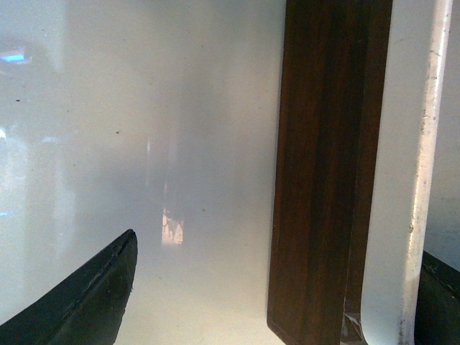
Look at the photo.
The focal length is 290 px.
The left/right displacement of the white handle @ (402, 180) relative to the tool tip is 0.038 m to the right.
